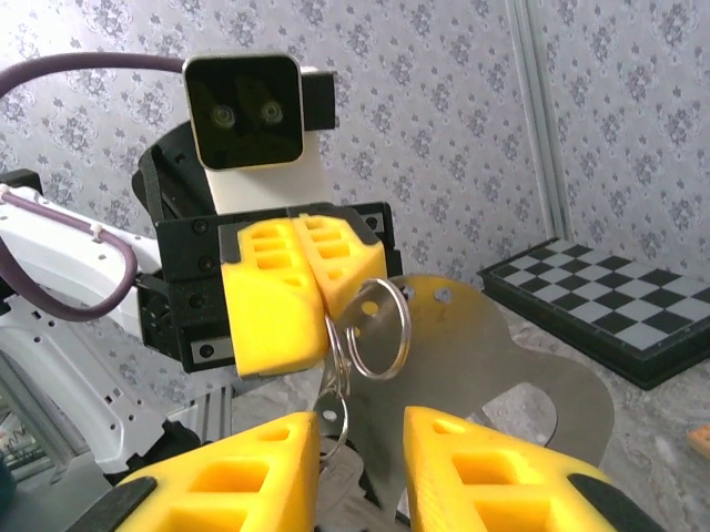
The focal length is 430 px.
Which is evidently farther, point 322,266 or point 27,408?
point 27,408

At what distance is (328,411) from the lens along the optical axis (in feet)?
0.34

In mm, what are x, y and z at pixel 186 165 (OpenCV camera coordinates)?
(-93, -55, 236)

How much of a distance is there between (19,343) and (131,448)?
14.5cm

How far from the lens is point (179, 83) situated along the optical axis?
666 mm

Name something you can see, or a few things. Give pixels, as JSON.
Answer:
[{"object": "keyring", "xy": [375, 333]}]

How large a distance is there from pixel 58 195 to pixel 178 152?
0.56 m

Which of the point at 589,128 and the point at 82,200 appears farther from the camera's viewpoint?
the point at 589,128

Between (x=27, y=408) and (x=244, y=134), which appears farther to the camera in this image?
(x=27, y=408)

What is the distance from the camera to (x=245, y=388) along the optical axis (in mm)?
784

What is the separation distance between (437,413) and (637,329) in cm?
56.0

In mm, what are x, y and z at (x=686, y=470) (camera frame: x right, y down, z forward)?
(308, 191, 401)

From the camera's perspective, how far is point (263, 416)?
693mm

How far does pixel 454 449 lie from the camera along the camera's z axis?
7.2 centimetres

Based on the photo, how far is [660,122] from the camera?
619mm

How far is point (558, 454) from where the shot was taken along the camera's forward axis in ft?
0.23

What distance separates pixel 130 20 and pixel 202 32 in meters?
0.10

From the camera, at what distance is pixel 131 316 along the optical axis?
0.30 meters
